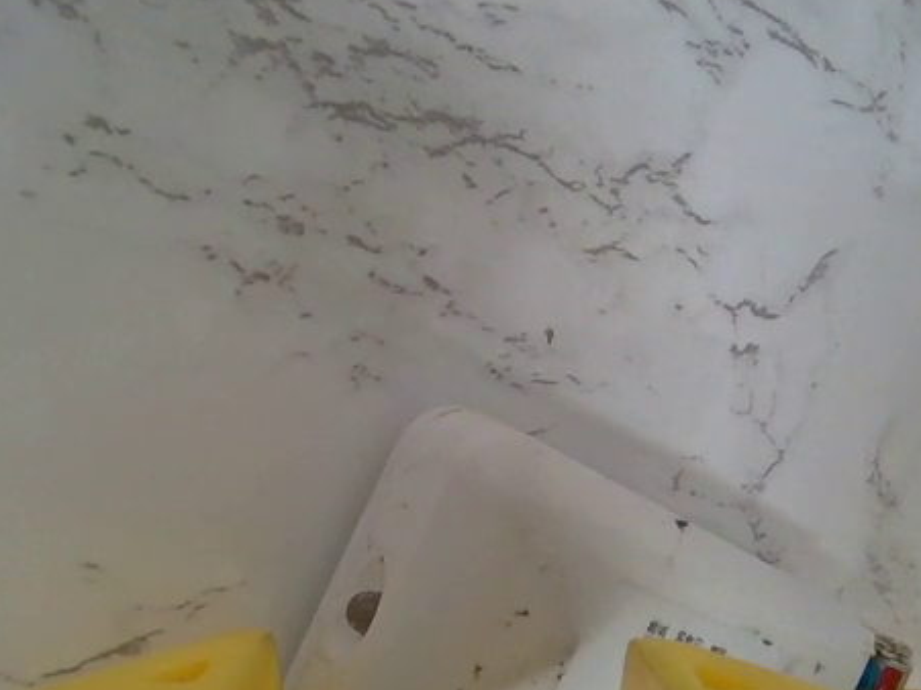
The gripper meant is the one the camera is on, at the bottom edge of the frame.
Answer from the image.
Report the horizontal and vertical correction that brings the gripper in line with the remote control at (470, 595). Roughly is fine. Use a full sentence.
The lateral and vertical move bringing the gripper in line with the remote control at (470, 595) is 0.00 m right and 0.01 m up.
